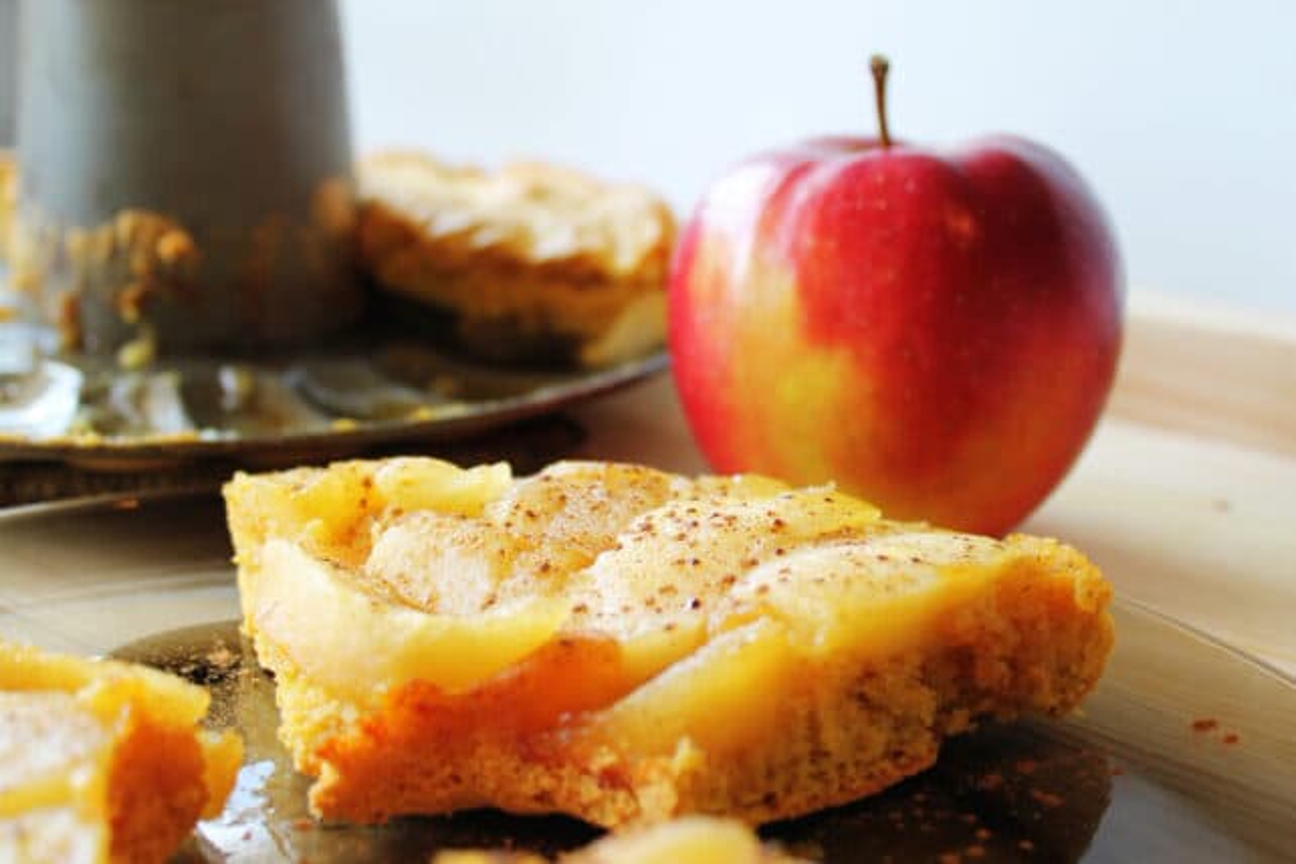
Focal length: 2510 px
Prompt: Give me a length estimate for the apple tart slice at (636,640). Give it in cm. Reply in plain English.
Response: In real life, the apple tart slice at (636,640) is about 10.9 centimeters long.

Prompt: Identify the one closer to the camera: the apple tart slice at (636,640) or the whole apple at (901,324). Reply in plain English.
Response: Between the apple tart slice at (636,640) and the whole apple at (901,324), the one that comes first in depth is the apple tart slice.

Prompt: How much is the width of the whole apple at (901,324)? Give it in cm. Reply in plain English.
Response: The span of the whole apple at (901,324) from edge to edge is 7.3 centimeters.

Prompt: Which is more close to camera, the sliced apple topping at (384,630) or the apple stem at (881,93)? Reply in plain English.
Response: Between the sliced apple topping at (384,630) and the apple stem at (881,93), the one more in the foreground is the sliced apple topping.

